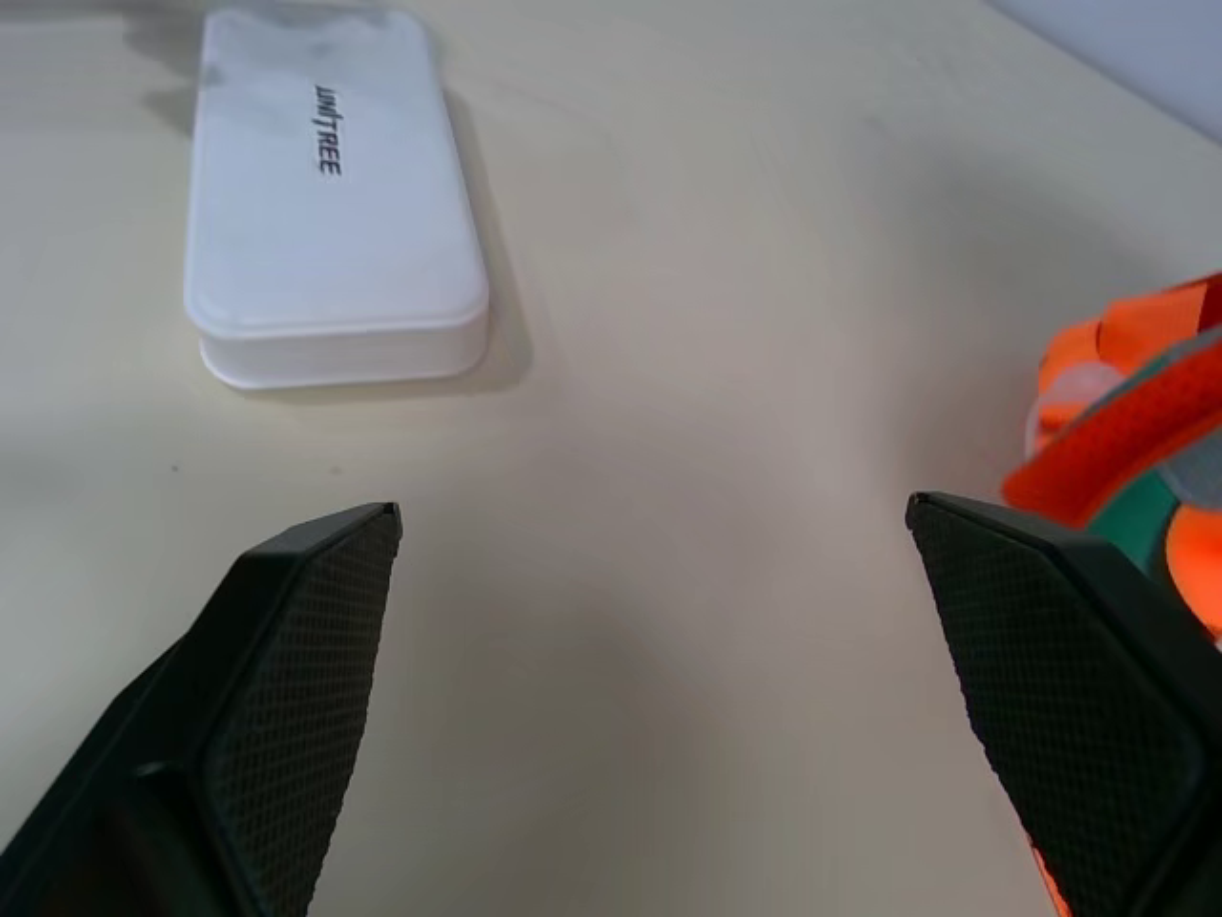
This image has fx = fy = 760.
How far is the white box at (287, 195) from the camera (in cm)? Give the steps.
Actual span ≈ 7.3 cm
Endpoints: (191, 201), (463, 185)
Span in the image = √((463 - 191)² + (201 - 185)²) = 272 px
Distance = focal length · actual span / span in the image = 760 · 7.3 / 272 = 20.4 cm
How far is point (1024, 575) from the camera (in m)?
0.08
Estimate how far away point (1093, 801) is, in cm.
6.5
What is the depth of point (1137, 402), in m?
0.15
